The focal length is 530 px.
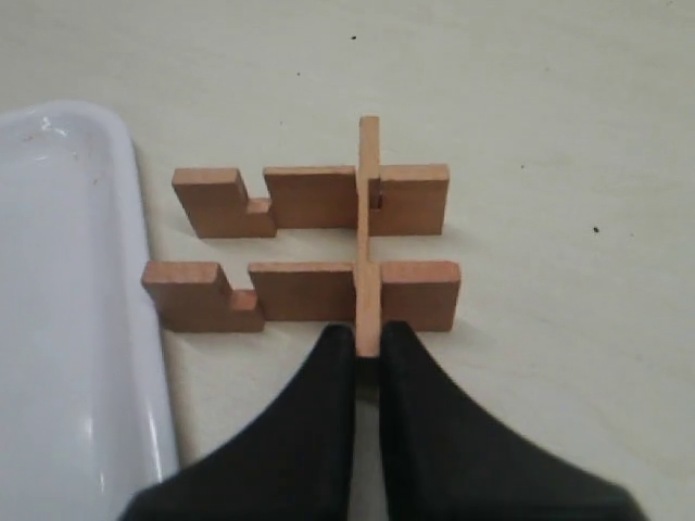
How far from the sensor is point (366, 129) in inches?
5.68

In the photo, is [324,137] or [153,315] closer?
[153,315]

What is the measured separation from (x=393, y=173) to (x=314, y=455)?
0.090 metres

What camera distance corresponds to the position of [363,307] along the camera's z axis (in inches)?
4.61

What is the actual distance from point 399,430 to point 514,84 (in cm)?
15.9

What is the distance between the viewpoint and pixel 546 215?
0.536 ft

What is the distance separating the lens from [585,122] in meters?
0.188

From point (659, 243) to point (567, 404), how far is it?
60 millimetres

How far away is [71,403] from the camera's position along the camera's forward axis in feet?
0.443

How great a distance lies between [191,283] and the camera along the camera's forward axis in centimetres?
12.3

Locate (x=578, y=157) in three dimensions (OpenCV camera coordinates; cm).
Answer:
(7.6, -2.6, 17.7)

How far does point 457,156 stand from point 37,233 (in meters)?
0.137

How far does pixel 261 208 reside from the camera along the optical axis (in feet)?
0.503

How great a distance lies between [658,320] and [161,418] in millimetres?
126

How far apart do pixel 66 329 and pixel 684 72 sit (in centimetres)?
22.7

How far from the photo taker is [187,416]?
0.431ft

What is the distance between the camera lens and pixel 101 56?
227mm

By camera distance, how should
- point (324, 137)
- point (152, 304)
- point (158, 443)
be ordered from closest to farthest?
point (158, 443)
point (152, 304)
point (324, 137)

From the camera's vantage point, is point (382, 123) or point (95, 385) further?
point (382, 123)

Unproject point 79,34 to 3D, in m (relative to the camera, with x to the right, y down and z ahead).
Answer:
(-0.118, -0.090, 0.239)

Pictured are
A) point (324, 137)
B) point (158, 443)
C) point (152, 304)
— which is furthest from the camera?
point (324, 137)

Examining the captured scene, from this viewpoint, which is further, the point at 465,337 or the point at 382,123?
the point at 382,123

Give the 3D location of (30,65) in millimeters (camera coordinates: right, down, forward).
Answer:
(-132, -72, 226)
